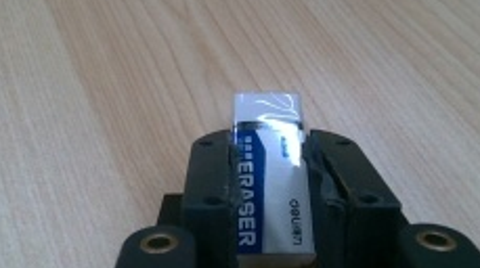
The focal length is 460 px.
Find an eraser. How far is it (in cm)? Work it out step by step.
Position in the image: (273, 189)
Endpoints: (271, 94), (277, 267)
Size in pixels = √((277 − 271)² + (267 − 94)²) = 173 px
Real size ≈ 3.6 cm
Depth = focal length × real size / size in pixels = 460 × 3.6 / 173 = 9.6 cm
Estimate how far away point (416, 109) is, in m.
0.13
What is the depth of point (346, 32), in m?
0.14
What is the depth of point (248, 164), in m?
0.09
